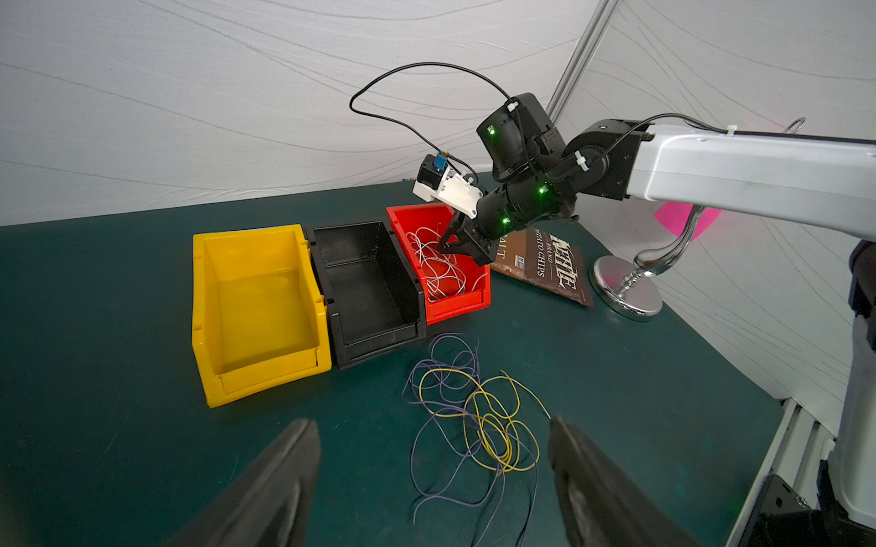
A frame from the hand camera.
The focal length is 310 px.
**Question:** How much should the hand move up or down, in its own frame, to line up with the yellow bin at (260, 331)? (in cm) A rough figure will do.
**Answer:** Move the gripper 16 cm down.

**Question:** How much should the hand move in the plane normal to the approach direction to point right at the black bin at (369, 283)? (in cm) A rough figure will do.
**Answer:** It's 10 cm left and 15 cm down.

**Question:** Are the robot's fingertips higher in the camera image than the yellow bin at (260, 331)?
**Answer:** No.

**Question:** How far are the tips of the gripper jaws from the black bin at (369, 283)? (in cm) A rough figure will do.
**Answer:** Close to 39 cm.

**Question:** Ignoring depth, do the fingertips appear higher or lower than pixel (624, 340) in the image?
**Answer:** In the image, the fingertips appear lower than pixel (624, 340).

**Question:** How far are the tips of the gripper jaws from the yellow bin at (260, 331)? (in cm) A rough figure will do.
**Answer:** Close to 36 cm.

